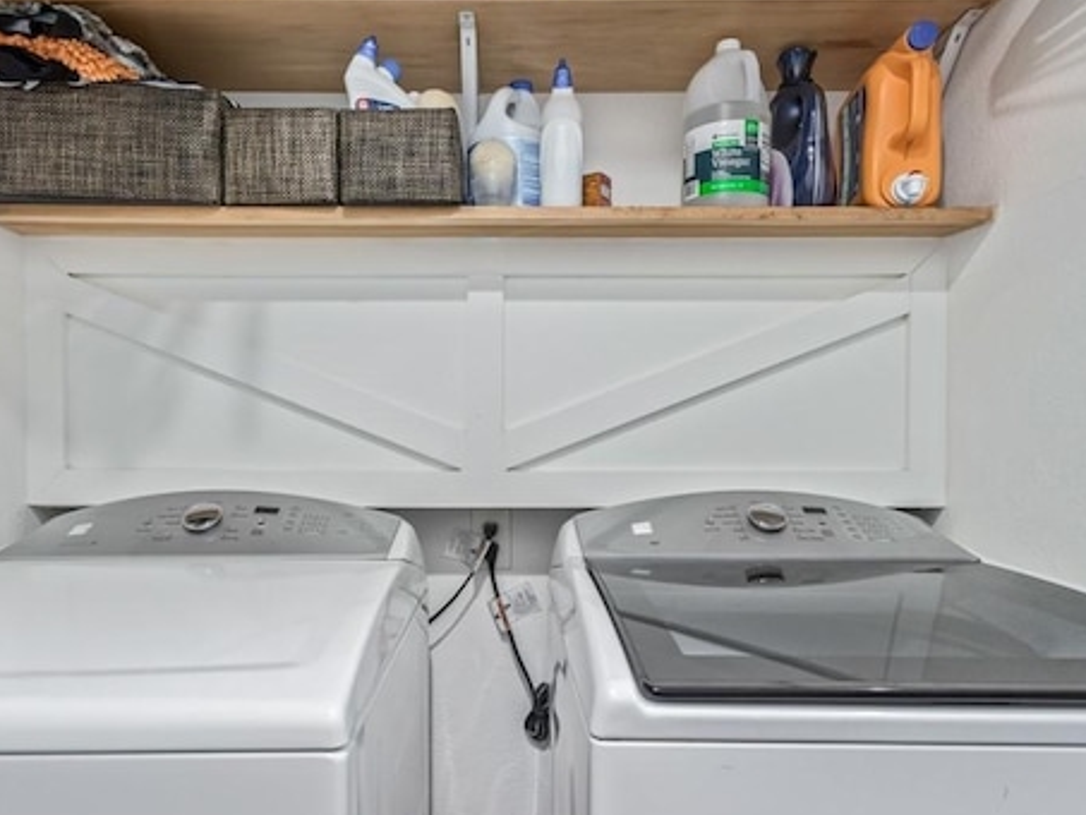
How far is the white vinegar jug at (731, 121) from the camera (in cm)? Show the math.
Endpoints: (728, 38), (728, 205)
True size ≈ 32.7 cm
Size in the image = 205 - 38 = 167 px
Focal length ≈ 780 px
Depth = focal length × true size / size in the image = 780 × 32.7 / 167 = 152.7 cm
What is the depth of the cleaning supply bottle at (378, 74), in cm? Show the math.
Endpoints: (373, 37), (373, 109)
True size ≈ 13.8 cm
Size in the image = 109 - 37 = 72 px
Depth = focal length × true size / size in the image = 780 × 13.8 / 72 = 149.5 cm
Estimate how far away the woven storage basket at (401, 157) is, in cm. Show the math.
Endpoints: (338, 157), (464, 157)
True size ≈ 22.8 cm
Size in the image = 464 - 338 = 126 px
Depth = focal length × true size / size in the image = 780 × 22.8 / 126 = 141.1 cm
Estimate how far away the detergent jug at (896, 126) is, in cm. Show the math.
Endpoints: (916, 21), (915, 208)
True size ≈ 36.0 cm
Size in the image = √((916 - 915)² + (208 - 21)²) = 187 px
Depth = focal length × true size / size in the image = 780 × 36.0 / 187 = 150.2 cm
